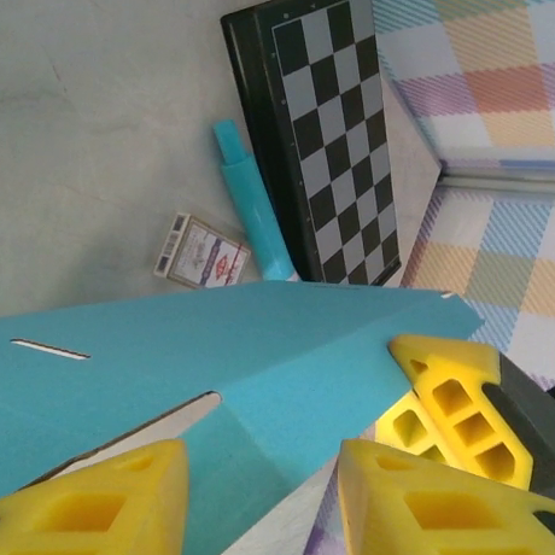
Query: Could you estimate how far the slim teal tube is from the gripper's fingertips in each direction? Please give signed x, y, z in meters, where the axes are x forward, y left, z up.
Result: (0.339, 0.015, 0.130)
